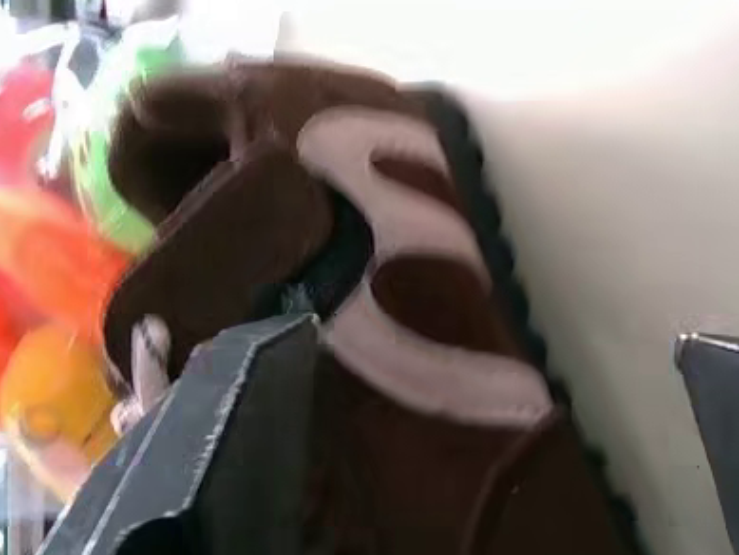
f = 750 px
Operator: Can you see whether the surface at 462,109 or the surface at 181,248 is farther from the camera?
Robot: The surface at 462,109
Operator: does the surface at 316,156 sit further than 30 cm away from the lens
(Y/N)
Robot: N
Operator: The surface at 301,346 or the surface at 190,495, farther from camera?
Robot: The surface at 301,346
